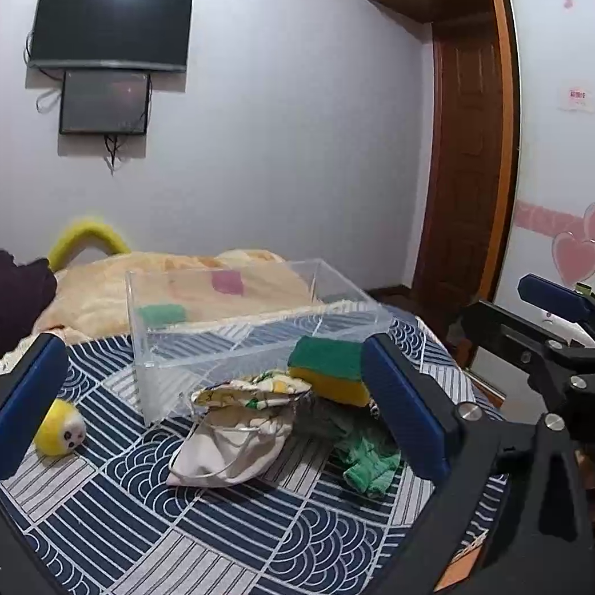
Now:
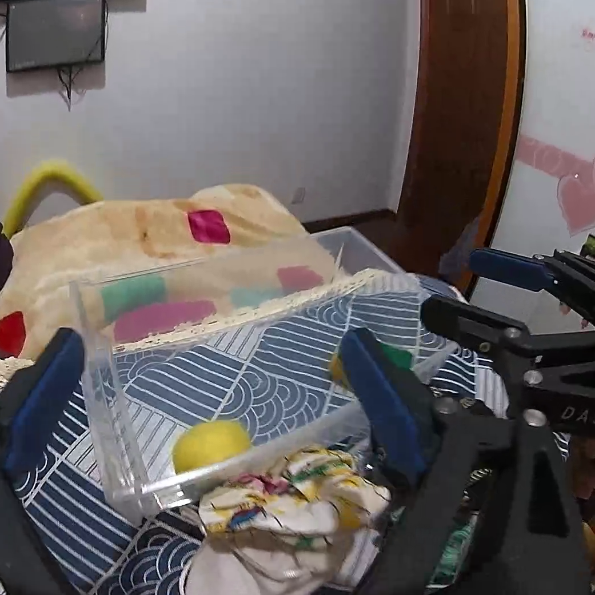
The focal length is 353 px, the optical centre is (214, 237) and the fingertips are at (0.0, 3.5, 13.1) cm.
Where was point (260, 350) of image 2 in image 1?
[249, 337]
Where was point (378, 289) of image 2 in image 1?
[347, 310]
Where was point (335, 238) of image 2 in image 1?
[307, 266]
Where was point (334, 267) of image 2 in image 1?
[310, 293]
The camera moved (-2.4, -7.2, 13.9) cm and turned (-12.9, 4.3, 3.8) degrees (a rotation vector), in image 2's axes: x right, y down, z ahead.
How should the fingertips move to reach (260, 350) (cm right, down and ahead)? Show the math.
Match in image 1: (249, 337)
Lens distortion: small
Without the rotation = (249, 337) rotated by (12.9, -4.3, -3.8) degrees = (225, 253)
Parallax in y = 253 - 350 = -97 px
Pixels from centre = 253 - 237 = 16 px
Depth = (focal length * move down - pixels from centre * move ahead) / parallax = (353 * (-7.2) - 16 * 13.9) / (-97) = (-2541.6 - 222.4) / (-97) = -2764 / (-97) = 28.5 cm
Right of the camera ≈ 3.9 cm
Down from the camera ≈ 9.6 cm
Offset = (right, down, depth) - fingertips = (3.9, 9.6, 28.5) - (0.0, 3.5, 13.1) = (3.9, 6.1, 15.4) cm
Is that point where the fingertips would close? no
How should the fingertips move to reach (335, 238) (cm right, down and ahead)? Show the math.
Match in image 1: (307, 266)
Lens distortion: small
Without the rotation = (307, 266) rotated by (12.9, -4.3, -3.8) degrees = (279, 181)
Parallax in y = 181 - 238 = -57 px
Pixels from centre = 181 - 237 = -56 px
Depth = (focal length * move down - pixels from centre * move ahead) / parallax = (353 * (-7.2) - (-56) * 13.9) / (-57) = (-2541.6 - (-778.4)) / (-57) = -1763.2 / (-57) = 30.9 cm
Right of the camera ≈ 11.0 cm
Down from the camera ≈ 0.1 cm
Offset = (right, down, depth) - fingertips = (11.0, 0.1, 30.9) - (0.0, 3.5, 13.1) = (11.0, -3.4, 17.8) cm
Is that point where the fingertips would close? no
